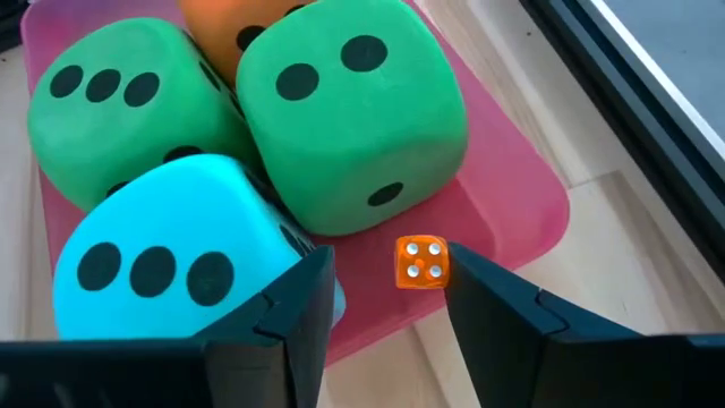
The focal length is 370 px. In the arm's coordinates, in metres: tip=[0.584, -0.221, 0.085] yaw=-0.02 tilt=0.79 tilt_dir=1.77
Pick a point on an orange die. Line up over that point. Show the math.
Orange die: pixel (421, 249)
Where the gripper would land: (395, 264)
Offset right in the image: about 0.008 m
Offset up in the image: about 0.003 m
Image right, in the arm's axes = (cos(yaw), sin(yaw)) = (cos(-0.02), sin(-0.02)) = (1.000, -0.020)
Image up, in the arm's axes = (-sin(yaw), cos(yaw)) = (0.020, 1.000)
Move = offset right * image right + offset up * image up = 0.008 * (1.000, -0.020) + 0.003 * (0.020, 1.000) = (0.008, 0.003) m
Goal = tip + move = (0.584, -0.221) + (0.008, 0.003) = (0.592, -0.218) m
Length of the move = sqrt(0.008^2 + 0.003^2) = 0.009 m
Lined up before the move (within 0.02 m)? 0.009 < 0.02, so yes
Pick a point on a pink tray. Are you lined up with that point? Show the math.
Pink tray: pixel (500, 210)
Where the gripper would land: (395, 264)
Offset right in the image: about 0.045 m
Offset up in the image: about 0.046 m
Image right, in the arm's axes = (cos(yaw), sin(yaw)) = (cos(-0.02), sin(-0.02)) = (1.000, -0.020)
Image up, in the arm's axes = (-sin(yaw), cos(yaw)) = (0.020, 1.000)
Move = offset right * image right + offset up * image up = 0.045 * (1.000, -0.020) + 0.046 * (0.020, 1.000) = (0.046, 0.045) m
Goal = tip + move = (0.584, -0.221) + (0.046, 0.045) = (0.630, -0.176) m
Length of the move = sqrt(0.046^2 + 0.045^2) = 0.064 m
Lined up (within 0.02 m)? 0.064 >= 0.02, so no
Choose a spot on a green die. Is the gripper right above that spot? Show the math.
Green die: pixel (348, 91)
Where the gripper would land: (395, 264)
Offset right in the image: about -0.014 m
Offset up in the image: about 0.064 m
Image right, in the arm's axes = (cos(yaw), sin(yaw)) = (cos(-0.02), sin(-0.02)) = (1.000, -0.020)
Image up, in the arm's axes = (-sin(yaw), cos(yaw)) = (0.020, 1.000)
Move = offset right * image right + offset up * image up = -0.014 * (1.000, -0.020) + 0.064 * (0.020, 1.000) = (-0.013, 0.064) m
Goal = tip + move = (0.584, -0.221) + (-0.013, 0.064) = (0.571, -0.157) m
Length of the move = sqrt((-0.013)^2 + 0.064^2) = 0.065 m
Lined up (within 0.02 m)? 0.065 >= 0.02, so no
